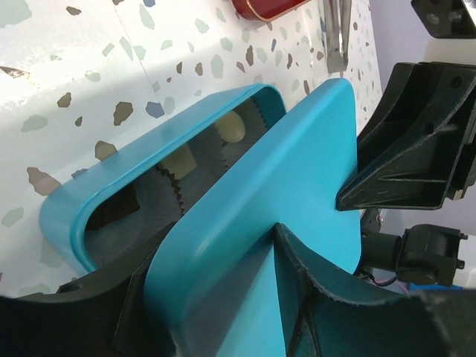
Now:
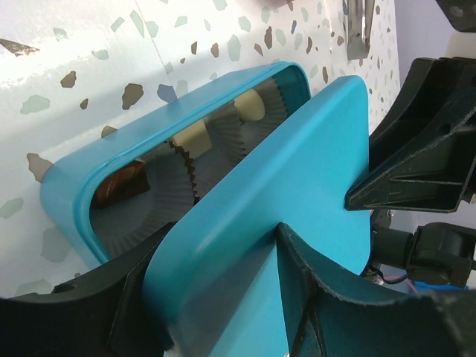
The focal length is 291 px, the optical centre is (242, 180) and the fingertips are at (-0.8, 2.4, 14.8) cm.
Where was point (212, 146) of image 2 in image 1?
[196, 165]
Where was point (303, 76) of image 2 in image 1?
[278, 96]
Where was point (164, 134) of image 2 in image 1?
[158, 155]
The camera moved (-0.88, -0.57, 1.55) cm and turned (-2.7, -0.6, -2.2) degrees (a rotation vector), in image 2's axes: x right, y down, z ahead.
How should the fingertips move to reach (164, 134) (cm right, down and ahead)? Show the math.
Match in image 1: (158, 155)
Lens distortion: small
Corrected for the turn = (158, 155) rotated by (2.7, 0.6, 2.2) degrees = (162, 138)
Shift in y = 138 - 134 = 4 px, too small to triangulate
Depth: about 13.9 cm
Right of the camera = (x - centre x) * depth / focal length = (164 - 242) * 13.9 / 291 = -3.7 cm
Down from the camera = (y - centre y) * depth / focal length = (134 - 180) * 13.9 / 291 = -2.2 cm
Offset = (right, down, depth) - fingertips = (-3.7, -2.2, 13.9) - (-0.8, 2.4, 14.8) = (-2.9, -4.6, -0.9) cm
Between the fingers? no
